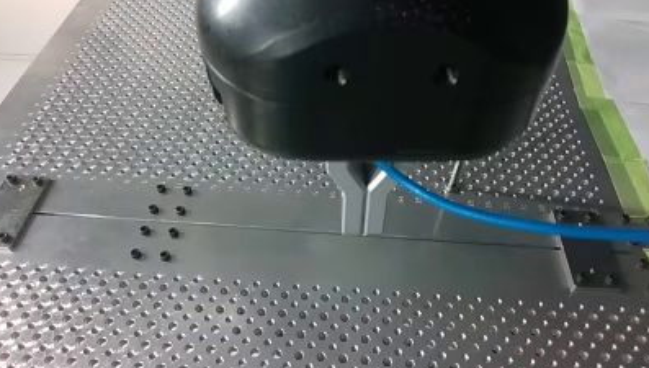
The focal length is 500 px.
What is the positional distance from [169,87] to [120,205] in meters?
0.21

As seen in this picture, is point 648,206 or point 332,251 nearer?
point 332,251

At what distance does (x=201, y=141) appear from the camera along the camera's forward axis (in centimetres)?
63.2

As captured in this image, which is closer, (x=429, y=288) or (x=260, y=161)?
(x=429, y=288)

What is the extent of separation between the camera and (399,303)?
48.3 centimetres

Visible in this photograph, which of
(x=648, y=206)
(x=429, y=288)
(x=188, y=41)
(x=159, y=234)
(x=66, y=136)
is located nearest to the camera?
(x=429, y=288)

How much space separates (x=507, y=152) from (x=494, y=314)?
23.3 cm

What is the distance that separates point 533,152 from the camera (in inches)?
24.71

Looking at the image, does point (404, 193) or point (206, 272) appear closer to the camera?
point (206, 272)

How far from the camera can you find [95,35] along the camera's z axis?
78.5 cm

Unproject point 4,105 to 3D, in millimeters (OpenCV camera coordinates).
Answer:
(-427, -105, 669)

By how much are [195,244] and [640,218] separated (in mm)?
495

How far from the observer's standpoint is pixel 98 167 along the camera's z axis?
59.8 cm

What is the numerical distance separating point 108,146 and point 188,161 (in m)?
0.10

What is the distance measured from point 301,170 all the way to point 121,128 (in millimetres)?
243

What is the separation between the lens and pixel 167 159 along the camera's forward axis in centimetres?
60.9

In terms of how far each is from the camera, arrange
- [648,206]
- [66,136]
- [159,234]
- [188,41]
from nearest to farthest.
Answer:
[159,234] → [648,206] → [66,136] → [188,41]

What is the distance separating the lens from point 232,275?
19.74 inches

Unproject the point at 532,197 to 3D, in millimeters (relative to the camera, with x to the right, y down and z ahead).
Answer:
(242, 15, 579)

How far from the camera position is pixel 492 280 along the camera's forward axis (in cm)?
50.3

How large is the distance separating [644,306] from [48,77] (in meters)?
0.79

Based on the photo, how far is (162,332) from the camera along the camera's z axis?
0.46 meters

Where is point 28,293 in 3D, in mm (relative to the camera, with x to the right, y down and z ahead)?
(-287, 106, 483)
